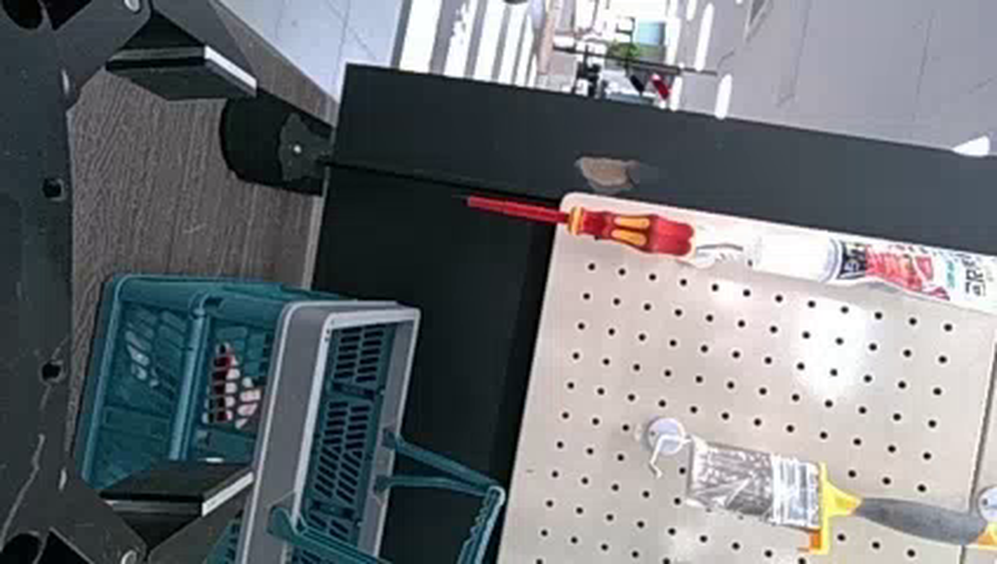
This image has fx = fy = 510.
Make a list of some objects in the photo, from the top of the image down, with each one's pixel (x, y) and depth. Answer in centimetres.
- red yellow screwdriver: [650, 233]; 39.4 cm
- beige pegboard: [885, 388]; 45.5 cm
- paint brush: [777, 489]; 35.0 cm

